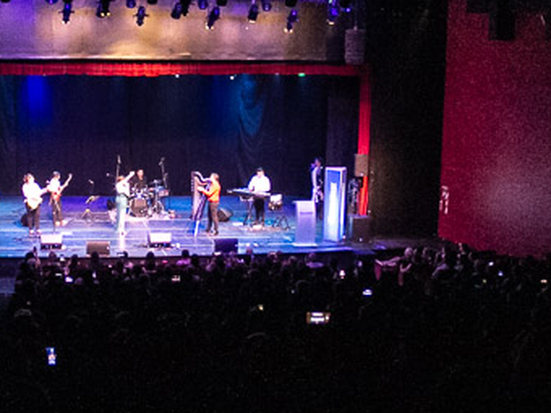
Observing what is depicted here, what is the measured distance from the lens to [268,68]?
1906 cm

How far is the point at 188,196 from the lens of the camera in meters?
24.9

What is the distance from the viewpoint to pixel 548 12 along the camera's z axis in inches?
589

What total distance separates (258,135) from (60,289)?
1616 centimetres

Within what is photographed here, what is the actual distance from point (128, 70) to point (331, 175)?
14.8 ft

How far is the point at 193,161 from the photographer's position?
81.0ft

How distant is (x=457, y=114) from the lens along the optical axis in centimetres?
1920

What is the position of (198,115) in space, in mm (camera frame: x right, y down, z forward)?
(-2049, -2411, 24593)

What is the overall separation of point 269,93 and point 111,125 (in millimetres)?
4322

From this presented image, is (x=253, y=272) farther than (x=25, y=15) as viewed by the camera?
No

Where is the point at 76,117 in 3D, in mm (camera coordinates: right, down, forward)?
(-5137, -2329, 23648)

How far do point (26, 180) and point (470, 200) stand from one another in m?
8.72

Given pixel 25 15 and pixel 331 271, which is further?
pixel 25 15

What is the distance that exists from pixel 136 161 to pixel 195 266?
13551 mm

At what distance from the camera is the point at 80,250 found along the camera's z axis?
1680 centimetres

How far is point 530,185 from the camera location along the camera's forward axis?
16525 millimetres

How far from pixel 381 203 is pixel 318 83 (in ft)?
20.6

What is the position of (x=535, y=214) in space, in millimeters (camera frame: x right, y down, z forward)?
(4335, 151, 16360)

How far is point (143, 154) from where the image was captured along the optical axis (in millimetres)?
24237

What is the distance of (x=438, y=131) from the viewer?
781 inches
